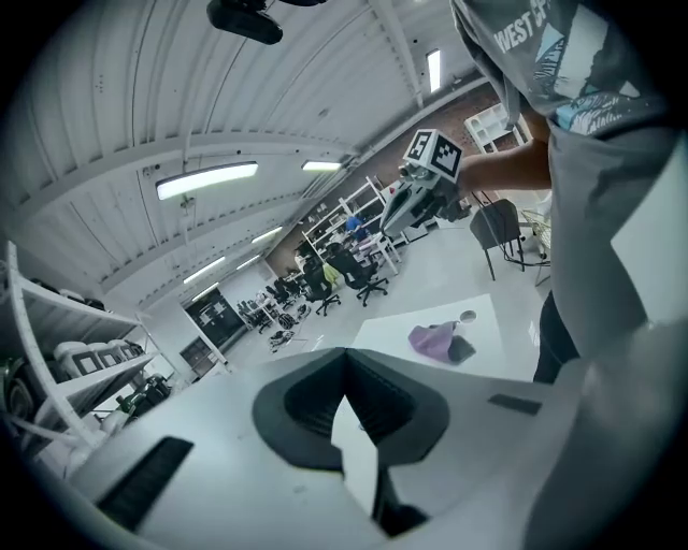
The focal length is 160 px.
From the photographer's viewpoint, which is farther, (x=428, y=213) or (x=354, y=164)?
(x=354, y=164)

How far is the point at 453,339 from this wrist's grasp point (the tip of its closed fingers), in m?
0.504

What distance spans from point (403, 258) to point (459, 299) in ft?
6.819

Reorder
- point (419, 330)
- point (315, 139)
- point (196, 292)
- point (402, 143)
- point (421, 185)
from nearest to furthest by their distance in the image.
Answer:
point (421, 185) → point (419, 330) → point (315, 139) → point (402, 143) → point (196, 292)

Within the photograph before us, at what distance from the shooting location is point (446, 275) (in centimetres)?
205.4

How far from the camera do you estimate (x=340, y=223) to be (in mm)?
4810

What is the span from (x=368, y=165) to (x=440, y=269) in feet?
11.680

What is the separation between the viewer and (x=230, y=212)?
290.3 centimetres

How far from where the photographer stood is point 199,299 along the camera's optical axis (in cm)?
455.5

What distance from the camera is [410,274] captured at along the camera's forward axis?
2.720m

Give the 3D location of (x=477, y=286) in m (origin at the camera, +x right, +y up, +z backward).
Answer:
(1.468, -0.154, -1.502)

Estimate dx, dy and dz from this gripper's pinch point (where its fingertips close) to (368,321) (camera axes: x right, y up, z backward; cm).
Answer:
(11.5, -20.9, -72.5)

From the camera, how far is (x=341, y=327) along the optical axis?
8.514 ft

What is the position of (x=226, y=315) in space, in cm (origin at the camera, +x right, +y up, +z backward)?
(-438.5, -158.9, -511.7)

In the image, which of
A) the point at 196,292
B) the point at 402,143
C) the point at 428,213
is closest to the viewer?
the point at 428,213

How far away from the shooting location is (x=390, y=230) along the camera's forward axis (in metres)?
0.271

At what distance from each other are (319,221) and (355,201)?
1.319 meters

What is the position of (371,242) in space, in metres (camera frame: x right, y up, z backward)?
(0.483, 0.556, -2.922)

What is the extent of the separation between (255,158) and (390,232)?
283.3cm

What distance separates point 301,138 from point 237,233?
10.673 feet

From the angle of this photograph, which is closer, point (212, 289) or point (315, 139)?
point (315, 139)

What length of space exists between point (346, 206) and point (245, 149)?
310.7cm

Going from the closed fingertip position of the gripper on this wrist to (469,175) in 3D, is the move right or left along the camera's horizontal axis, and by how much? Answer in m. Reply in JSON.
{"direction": "right", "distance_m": 0.211}

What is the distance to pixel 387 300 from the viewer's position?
2470 millimetres

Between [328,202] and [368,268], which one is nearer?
[368,268]

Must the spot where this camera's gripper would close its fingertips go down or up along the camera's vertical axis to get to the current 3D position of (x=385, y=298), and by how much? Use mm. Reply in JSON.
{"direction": "down", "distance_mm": 364}

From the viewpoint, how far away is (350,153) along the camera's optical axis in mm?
3392
